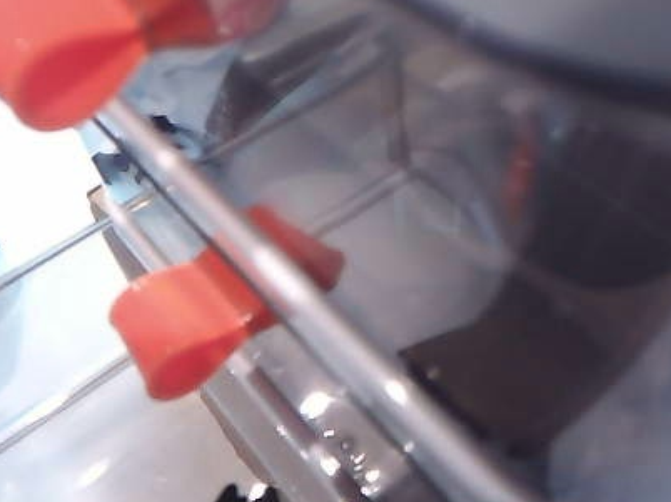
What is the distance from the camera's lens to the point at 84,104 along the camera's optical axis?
2.65 inches

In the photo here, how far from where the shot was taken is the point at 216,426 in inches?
11.05

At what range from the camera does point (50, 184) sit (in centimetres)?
37.4

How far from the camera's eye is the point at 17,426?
0.955 ft

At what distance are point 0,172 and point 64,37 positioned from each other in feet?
1.164

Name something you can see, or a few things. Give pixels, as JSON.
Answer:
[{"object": "drawer", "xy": [565, 159]}]

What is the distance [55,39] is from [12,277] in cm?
30.0

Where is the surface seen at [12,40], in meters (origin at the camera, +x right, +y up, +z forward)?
(-0.027, 0.017, 0.062)

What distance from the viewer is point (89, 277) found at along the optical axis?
333 millimetres

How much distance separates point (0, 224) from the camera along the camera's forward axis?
361mm

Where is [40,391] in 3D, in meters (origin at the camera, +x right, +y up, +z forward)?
(-0.116, -0.055, 0.299)

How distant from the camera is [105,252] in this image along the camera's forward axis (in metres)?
0.341

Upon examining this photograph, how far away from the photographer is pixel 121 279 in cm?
33.0
